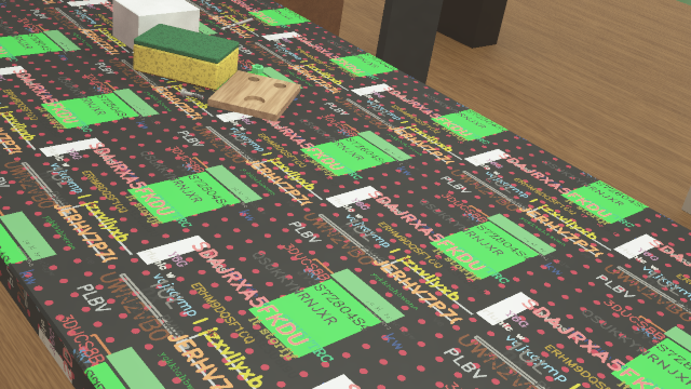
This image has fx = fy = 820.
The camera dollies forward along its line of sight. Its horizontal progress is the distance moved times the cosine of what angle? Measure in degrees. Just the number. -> 29
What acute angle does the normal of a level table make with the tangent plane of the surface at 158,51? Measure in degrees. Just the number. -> 3
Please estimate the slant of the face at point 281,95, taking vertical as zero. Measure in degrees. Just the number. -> 90
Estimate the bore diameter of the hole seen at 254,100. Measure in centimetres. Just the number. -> 2.3
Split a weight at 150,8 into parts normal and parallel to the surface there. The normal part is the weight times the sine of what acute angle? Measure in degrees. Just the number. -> 89
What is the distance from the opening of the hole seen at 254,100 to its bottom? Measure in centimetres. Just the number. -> 0.5
